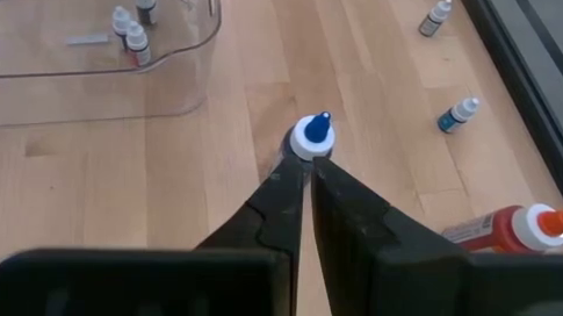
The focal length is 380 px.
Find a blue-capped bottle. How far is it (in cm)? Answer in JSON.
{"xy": [462, 112], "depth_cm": 34.3}
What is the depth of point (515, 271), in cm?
3.4
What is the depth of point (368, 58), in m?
0.393
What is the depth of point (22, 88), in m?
0.259
